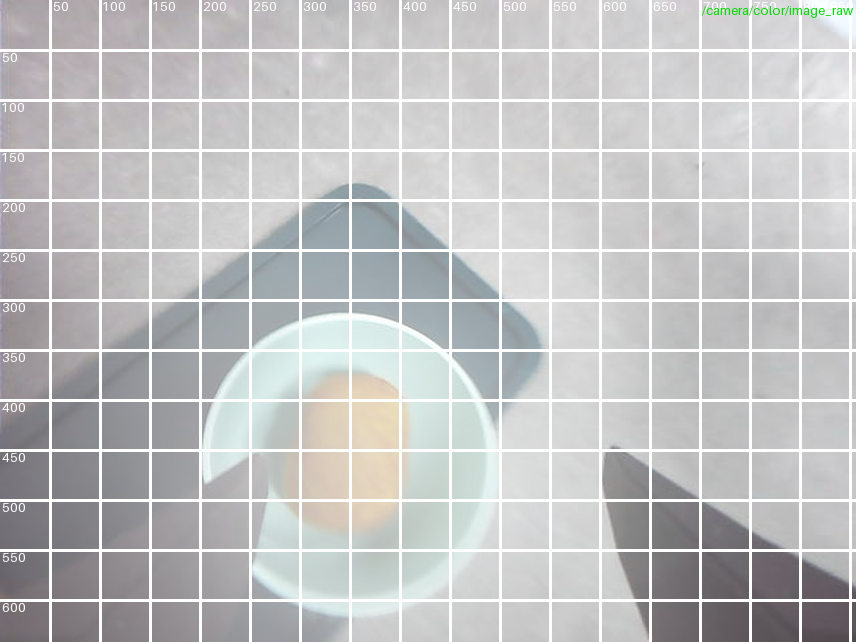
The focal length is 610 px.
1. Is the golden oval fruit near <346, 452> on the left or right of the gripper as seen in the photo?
left
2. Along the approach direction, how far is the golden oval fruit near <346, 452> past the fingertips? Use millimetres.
approximately 120mm
